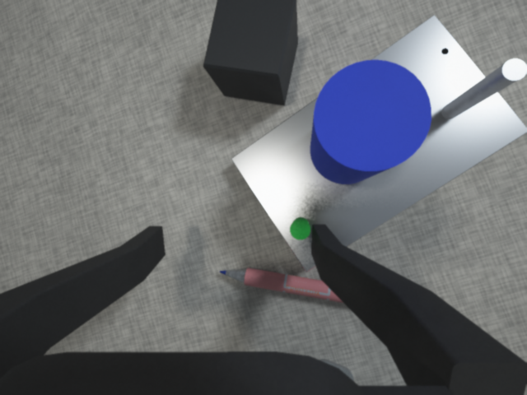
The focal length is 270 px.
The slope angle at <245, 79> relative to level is 90°.
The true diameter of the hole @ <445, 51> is 4 millimeters.
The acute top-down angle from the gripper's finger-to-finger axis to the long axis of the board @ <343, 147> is 33°.
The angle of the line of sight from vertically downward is 9°.
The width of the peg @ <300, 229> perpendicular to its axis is 11 millimeters.
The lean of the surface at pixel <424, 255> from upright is 90°.
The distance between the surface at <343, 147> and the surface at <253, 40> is 84 millimeters.
